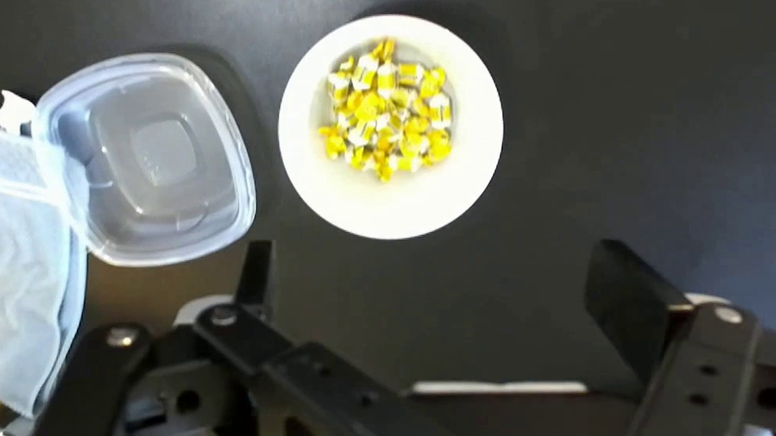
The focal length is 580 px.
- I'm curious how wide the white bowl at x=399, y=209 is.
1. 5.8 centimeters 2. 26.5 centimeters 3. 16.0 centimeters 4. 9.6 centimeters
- 3. 16.0 centimeters
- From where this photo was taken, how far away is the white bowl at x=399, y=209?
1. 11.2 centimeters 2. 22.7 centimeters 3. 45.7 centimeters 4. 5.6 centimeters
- 3. 45.7 centimeters
